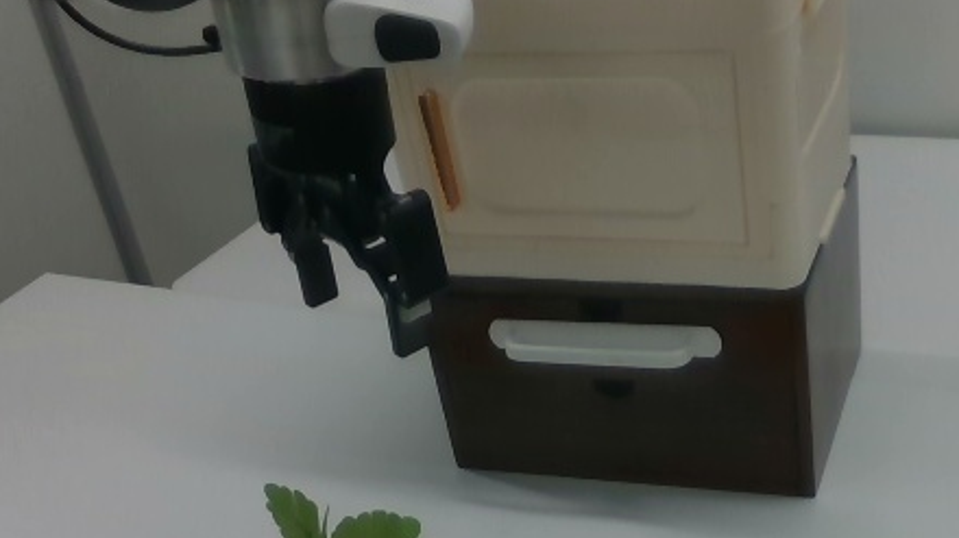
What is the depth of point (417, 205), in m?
0.712
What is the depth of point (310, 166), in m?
0.706
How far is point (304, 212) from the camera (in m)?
0.760
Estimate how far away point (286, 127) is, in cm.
69.6
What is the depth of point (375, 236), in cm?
75.2
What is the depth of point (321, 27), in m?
0.661
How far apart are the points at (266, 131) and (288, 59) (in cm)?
5.2
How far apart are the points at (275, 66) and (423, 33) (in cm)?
7.7
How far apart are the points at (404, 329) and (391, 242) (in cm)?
6.3
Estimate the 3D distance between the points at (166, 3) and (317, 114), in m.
0.109
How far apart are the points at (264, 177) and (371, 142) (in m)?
0.106
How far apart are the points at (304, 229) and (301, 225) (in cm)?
0.8
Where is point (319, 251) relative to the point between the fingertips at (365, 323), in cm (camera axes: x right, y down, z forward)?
-3.0, -4.5, 1.0
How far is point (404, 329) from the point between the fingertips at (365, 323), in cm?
5.7
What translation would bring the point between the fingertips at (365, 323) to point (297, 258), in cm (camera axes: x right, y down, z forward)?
-4.1, -4.0, 0.0
